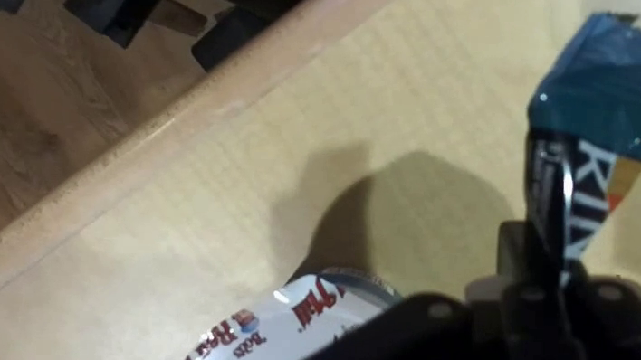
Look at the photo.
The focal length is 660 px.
Q: Can you tell me whether the spot at pixel column 287, row 92 or the spot at pixel column 568, row 178 is closer to the camera?
A: the spot at pixel column 568, row 178
Q: camera to the spot at pixel column 421, row 137 distance pls
A rough figure will do.
A: 0.29 m
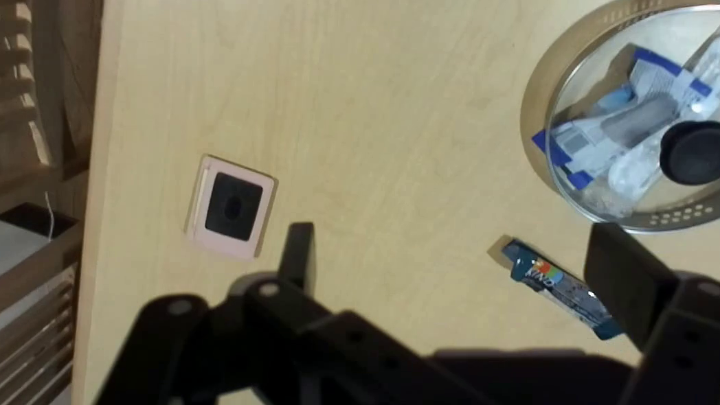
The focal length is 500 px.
Q: Can you tell me whether the spot at pixel column 401, row 188 or the spot at pixel column 121, row 259 is closer to the camera?
A: the spot at pixel column 401, row 188
Q: camera to the spot at pixel column 300, row 39 distance pls
A rough figure will do.
A: 0.46 m
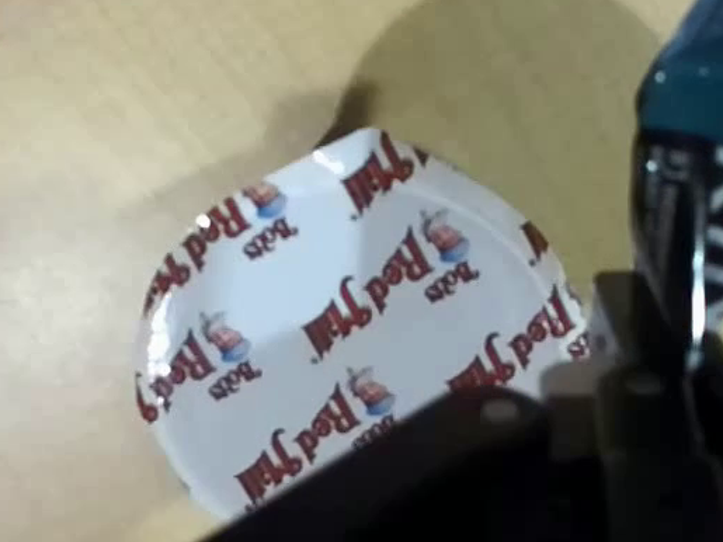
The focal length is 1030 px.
Q: Can you tell me whether the spot at pixel column 178, row 292 or the spot at pixel column 27, row 447 is closer to the camera?
A: the spot at pixel column 178, row 292
Q: camera to the spot at pixel column 62, row 389 distance pls
A rough figure will do.
A: 0.32 m
